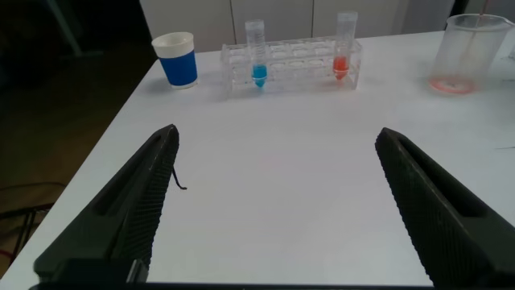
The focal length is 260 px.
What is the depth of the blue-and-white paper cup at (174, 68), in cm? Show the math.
True size ≈ 10.5 cm
Edge pixels: (171, 33), (177, 88)
Size in pixels = √((177 − 171)² + (88 − 33)²) = 55 px
Distance from the camera = focal length × true size / size in pixels = 260 × 10.5 / 55 = 49.6 cm
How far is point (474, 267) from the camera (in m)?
0.063
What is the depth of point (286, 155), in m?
0.353
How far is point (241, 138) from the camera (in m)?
0.387
